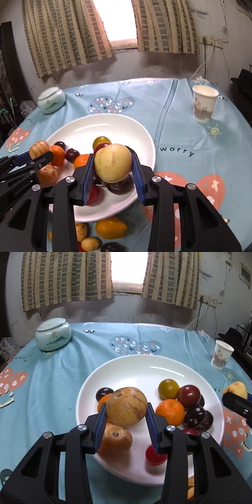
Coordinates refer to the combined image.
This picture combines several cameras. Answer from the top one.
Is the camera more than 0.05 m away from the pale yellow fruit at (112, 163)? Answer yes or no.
yes
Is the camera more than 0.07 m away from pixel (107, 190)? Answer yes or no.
yes
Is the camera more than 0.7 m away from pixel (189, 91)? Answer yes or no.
no
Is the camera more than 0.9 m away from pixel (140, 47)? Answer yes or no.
no
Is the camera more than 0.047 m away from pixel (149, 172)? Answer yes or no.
yes
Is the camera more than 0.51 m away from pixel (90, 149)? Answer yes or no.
no
